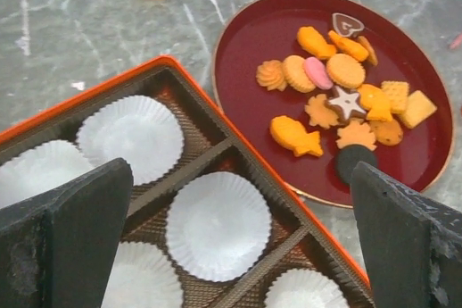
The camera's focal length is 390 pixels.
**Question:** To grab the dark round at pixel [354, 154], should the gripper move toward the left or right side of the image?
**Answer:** right

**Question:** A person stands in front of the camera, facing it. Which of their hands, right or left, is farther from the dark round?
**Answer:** right

